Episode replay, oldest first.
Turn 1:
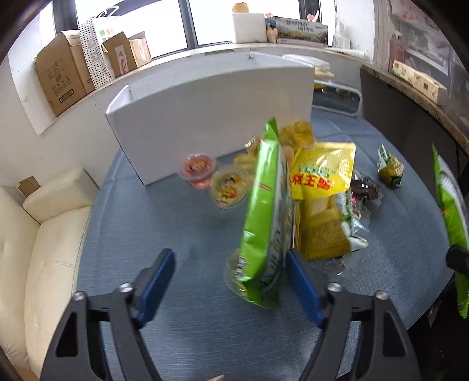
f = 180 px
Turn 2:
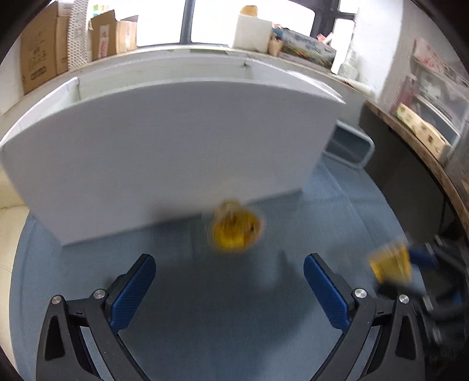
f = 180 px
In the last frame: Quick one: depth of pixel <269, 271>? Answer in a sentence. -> Relative to the camera, pixel <269, 271> sits at a depth of 14.1 centimetres.
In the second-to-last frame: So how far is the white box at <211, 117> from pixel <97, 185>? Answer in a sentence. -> A string stretched from the white box at <211, 117> to pixel <97, 185> would measure 76.6 centimetres.
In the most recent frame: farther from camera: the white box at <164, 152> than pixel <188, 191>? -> no
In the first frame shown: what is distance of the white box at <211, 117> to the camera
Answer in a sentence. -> By my estimate, the white box at <211, 117> is 20.2 centimetres from the camera.
